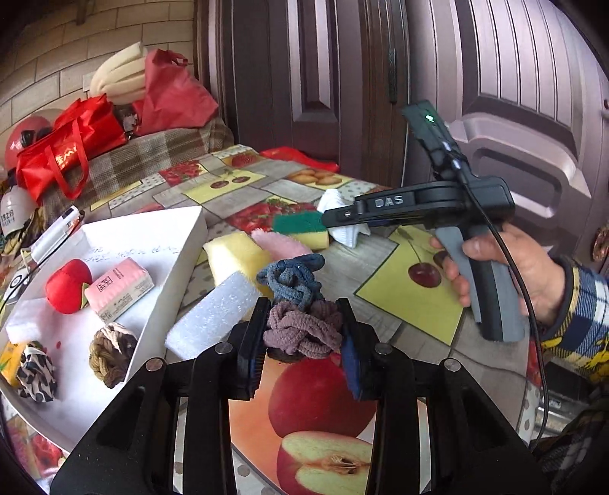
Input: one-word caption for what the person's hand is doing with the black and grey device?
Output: Holding
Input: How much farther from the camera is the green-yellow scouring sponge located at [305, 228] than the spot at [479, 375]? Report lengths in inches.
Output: Seen from the camera, the green-yellow scouring sponge located at [305, 228] lies further off than the spot at [479, 375] by about 5.0 inches.
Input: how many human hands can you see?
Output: just one
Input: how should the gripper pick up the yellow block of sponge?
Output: gently, it squashes easily
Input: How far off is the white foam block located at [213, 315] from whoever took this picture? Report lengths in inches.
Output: The camera is separated from the white foam block located at [213, 315] by 4.7 inches.
